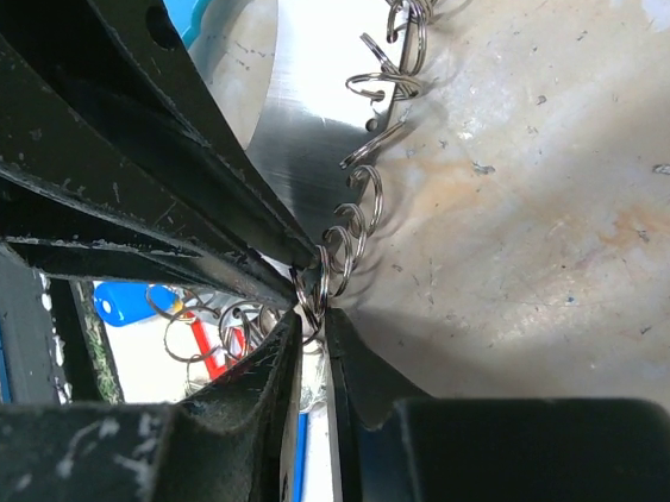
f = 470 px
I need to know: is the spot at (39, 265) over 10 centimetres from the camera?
yes
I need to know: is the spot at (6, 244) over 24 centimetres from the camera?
no
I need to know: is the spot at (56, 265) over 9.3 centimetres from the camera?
yes
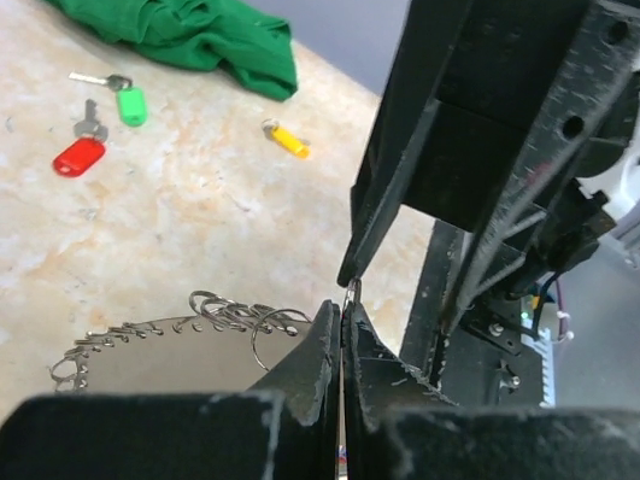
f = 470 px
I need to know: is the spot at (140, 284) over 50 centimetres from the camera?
no
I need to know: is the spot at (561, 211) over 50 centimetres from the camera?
no
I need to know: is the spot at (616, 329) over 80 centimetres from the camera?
no
